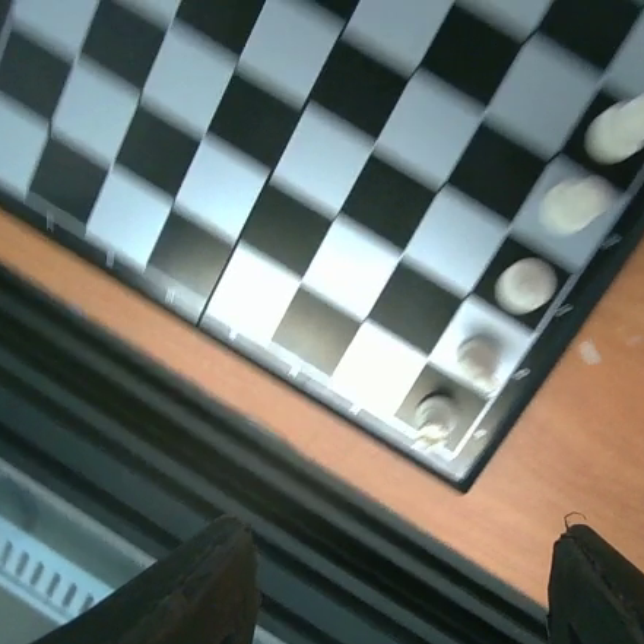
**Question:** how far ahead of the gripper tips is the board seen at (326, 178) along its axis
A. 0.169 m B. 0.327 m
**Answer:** A. 0.169 m

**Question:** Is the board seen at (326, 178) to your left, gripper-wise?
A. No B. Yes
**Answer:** B. Yes

